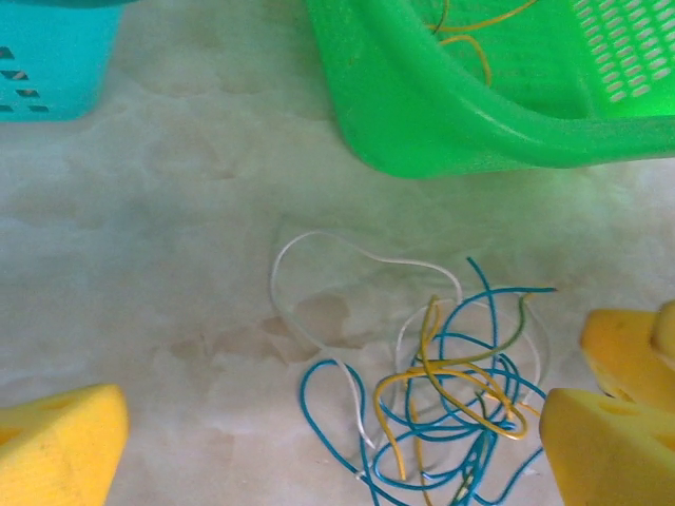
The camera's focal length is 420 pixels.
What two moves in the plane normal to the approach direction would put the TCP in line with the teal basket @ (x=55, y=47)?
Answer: 7.4 cm left / 7.4 cm up
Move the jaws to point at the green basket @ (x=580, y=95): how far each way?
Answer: 16.9 cm right / 4.8 cm up
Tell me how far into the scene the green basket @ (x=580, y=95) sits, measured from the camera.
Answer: Around 28.1 cm
